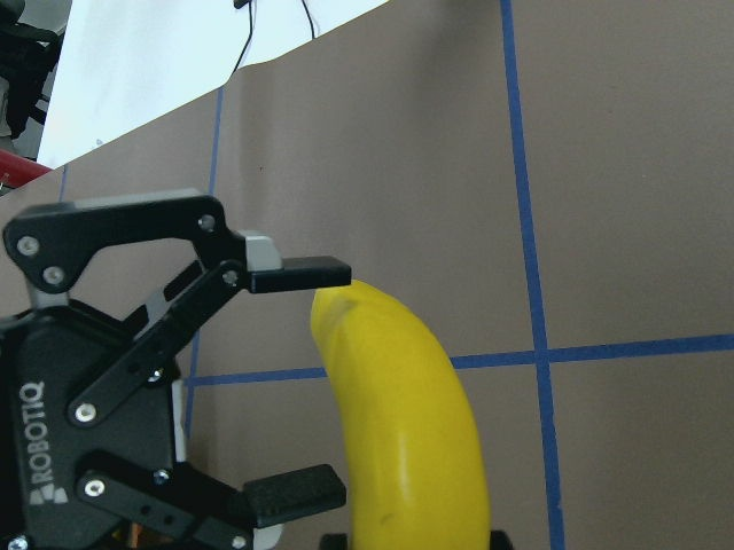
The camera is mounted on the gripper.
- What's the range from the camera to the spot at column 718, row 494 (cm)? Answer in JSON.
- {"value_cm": 31.8}
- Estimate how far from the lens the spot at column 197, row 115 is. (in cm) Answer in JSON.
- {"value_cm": 74.0}
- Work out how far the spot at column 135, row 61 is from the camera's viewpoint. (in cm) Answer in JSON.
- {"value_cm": 111.1}
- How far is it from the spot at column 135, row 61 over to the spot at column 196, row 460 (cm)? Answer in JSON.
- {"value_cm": 89.6}
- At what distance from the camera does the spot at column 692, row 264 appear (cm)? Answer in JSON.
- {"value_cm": 35.7}
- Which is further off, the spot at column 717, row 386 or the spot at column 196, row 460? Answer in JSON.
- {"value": "spot at column 196, row 460"}
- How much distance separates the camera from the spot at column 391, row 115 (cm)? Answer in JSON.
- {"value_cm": 54.0}
